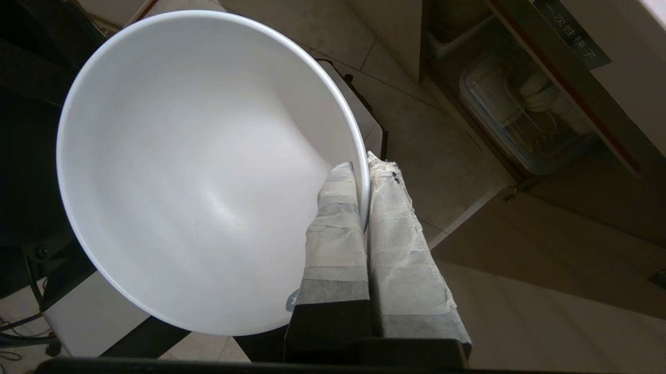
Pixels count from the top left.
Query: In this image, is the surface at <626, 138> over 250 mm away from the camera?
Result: yes
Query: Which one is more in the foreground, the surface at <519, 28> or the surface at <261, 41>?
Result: the surface at <261, 41>
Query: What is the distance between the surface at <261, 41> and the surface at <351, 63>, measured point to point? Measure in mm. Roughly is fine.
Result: roughly 1051 mm
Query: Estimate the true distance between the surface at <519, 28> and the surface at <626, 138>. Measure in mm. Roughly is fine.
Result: roughly 246 mm
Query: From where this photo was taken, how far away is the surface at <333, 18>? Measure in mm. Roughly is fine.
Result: roughly 1096 mm
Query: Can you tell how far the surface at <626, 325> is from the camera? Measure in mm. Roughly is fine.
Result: roughly 325 mm
